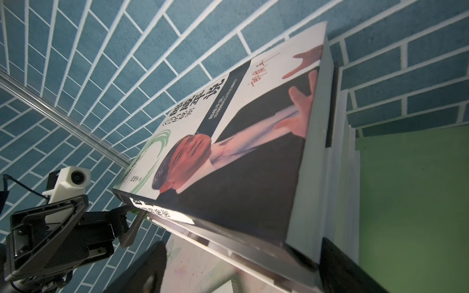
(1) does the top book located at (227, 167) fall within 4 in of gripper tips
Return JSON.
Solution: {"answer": true}
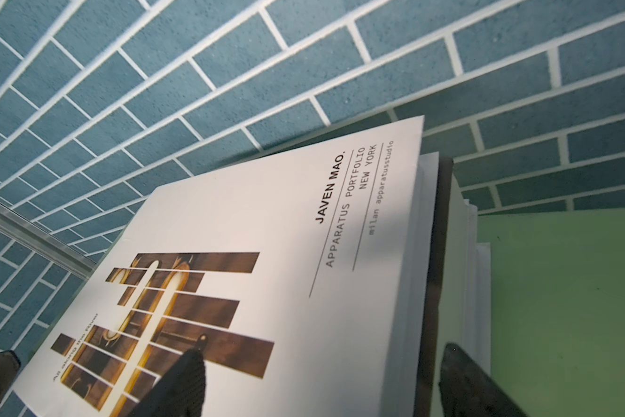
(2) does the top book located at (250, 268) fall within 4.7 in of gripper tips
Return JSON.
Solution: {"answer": true}
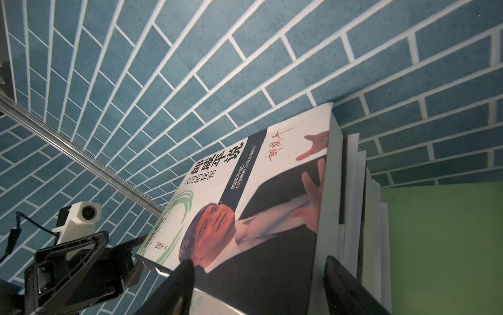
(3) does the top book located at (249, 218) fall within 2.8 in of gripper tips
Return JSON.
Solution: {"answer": true}
